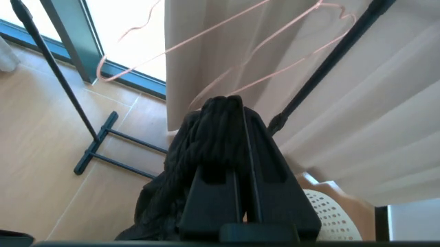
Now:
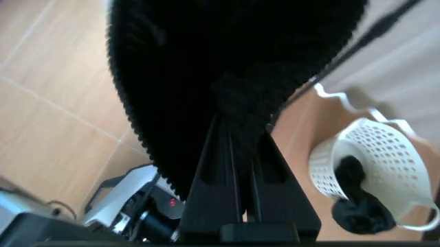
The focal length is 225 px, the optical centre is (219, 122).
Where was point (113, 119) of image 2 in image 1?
[34, 218]
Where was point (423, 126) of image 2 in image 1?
[348, 184]
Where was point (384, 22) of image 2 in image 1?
[278, 120]
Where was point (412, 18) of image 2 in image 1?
[308, 105]
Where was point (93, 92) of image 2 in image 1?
[11, 188]
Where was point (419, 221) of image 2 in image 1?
out of view
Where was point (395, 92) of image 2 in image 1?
[317, 159]
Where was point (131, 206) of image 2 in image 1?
out of view
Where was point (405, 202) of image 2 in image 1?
out of view
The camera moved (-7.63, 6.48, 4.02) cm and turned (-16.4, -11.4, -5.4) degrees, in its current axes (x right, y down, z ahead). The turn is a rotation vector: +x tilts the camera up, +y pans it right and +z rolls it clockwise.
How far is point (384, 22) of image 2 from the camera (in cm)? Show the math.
Same point in image 1: (278, 120)
Lens distortion: small
Corrected for the turn = (278, 120) rotated by (16.4, 11.4, 5.4) degrees = (336, 59)
Parallax in x = 336 - 384 = -48 px
Pixels from centre = 336 - 219 = 117 px
Depth = (focal length × move right - pixels from centre × move ahead) / parallax = (225 × (-7.63) - 117 × 4.02) / (-48) = (-1716.75 - 470.34) / (-48) = -2187.09 / (-48) = 45.6 cm
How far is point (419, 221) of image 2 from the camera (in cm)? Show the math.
Same point in image 1: out of view, so can't triangulate
Estimated depth ≈ 120.0 cm
